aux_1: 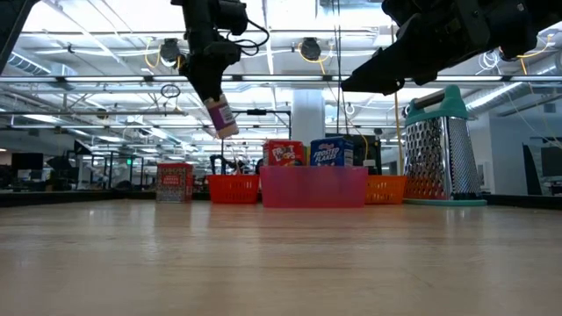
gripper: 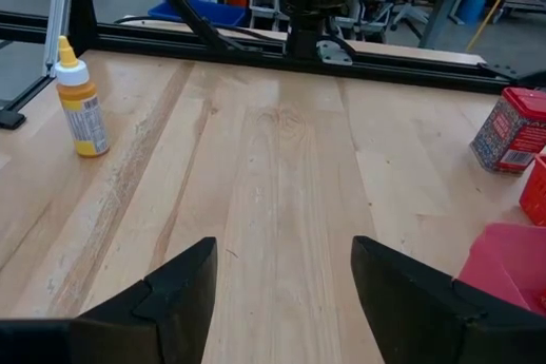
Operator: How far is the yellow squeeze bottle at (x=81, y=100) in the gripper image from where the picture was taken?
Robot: Around 12.7 inches
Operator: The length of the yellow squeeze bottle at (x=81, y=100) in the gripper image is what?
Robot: Around 4.6 inches
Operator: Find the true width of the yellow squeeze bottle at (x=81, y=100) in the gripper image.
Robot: Around 1.4 inches
